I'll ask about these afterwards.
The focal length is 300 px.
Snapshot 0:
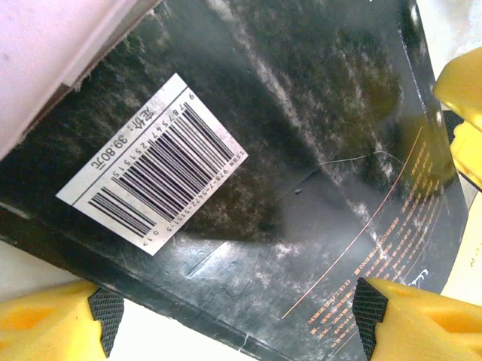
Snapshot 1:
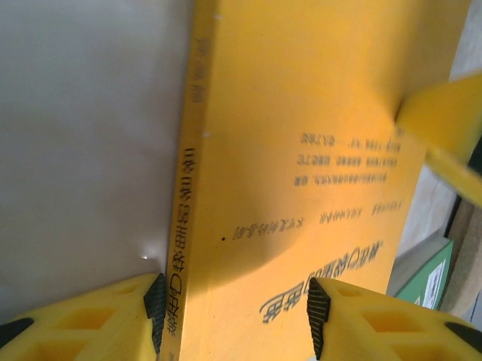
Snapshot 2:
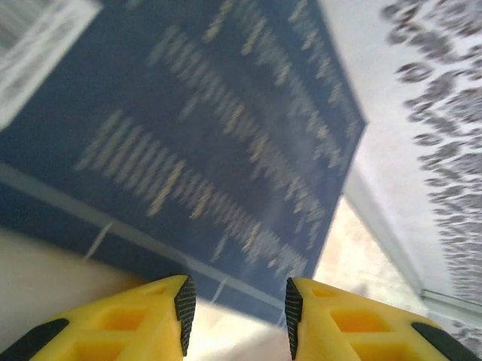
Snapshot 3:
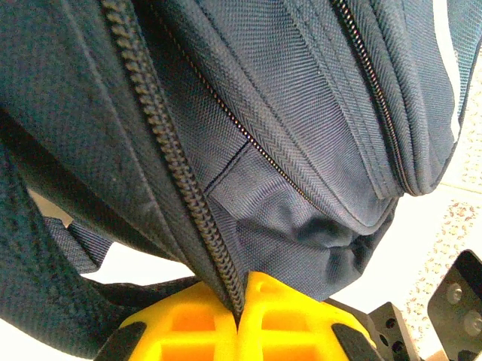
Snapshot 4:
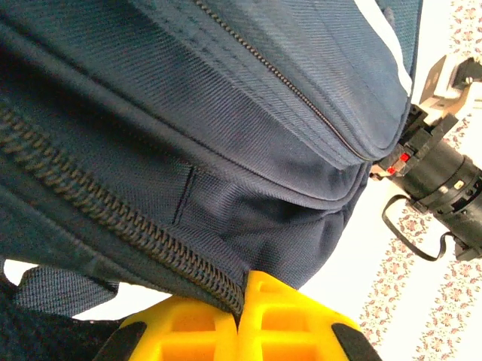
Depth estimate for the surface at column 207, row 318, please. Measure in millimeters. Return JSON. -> {"answer_mm": 65}
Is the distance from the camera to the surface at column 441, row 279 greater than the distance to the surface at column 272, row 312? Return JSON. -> {"answer": true}
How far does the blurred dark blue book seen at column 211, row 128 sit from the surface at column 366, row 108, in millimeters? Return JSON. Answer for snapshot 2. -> {"answer_mm": 122}
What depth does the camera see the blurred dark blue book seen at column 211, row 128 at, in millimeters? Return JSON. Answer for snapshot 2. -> {"answer_mm": 90}
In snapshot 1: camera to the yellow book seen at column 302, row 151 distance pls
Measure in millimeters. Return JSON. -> {"answer_mm": 102}
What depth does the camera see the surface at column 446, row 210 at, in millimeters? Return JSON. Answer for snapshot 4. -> {"answer_mm": 267}
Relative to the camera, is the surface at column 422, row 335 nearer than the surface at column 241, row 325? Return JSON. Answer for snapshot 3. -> {"answer": false}
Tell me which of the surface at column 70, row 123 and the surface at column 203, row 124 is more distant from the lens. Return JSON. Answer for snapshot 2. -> {"answer": "surface at column 203, row 124"}
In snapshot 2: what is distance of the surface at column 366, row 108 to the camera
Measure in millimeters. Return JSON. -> {"answer_mm": 174}
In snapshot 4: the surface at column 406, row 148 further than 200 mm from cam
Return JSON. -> {"answer": true}
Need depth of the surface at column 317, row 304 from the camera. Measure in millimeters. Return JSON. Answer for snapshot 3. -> {"answer_mm": 72}
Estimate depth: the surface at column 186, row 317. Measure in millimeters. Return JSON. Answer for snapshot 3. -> {"answer_mm": 72}
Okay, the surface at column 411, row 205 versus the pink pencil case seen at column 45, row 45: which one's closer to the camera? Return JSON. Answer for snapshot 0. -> {"answer": "pink pencil case seen at column 45, row 45"}
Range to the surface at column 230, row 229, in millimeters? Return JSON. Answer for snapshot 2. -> {"answer_mm": 102}
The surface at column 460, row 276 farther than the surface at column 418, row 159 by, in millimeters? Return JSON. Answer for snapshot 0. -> {"answer_mm": 81}
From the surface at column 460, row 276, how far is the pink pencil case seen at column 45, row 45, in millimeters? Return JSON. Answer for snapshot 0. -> {"answer_mm": 279}
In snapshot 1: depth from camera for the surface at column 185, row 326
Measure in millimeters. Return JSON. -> {"answer_mm": 90}
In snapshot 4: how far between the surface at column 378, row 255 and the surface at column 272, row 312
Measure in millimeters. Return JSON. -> {"answer_mm": 816}
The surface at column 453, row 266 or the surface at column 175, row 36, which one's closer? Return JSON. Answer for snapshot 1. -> {"answer": "surface at column 175, row 36"}
